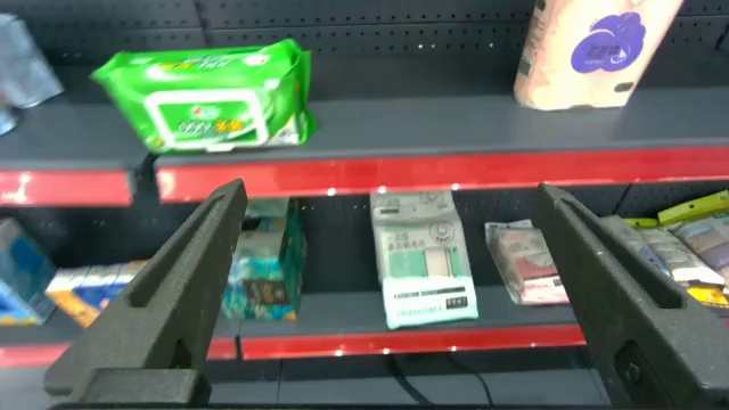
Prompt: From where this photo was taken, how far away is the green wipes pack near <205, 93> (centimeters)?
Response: 40.0

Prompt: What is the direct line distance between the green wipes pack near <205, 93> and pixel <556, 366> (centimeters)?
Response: 110.8

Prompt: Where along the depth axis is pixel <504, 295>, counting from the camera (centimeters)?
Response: 76.2

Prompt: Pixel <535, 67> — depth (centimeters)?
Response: 47.6

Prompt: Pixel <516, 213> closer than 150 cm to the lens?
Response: yes

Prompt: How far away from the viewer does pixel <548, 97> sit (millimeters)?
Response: 484

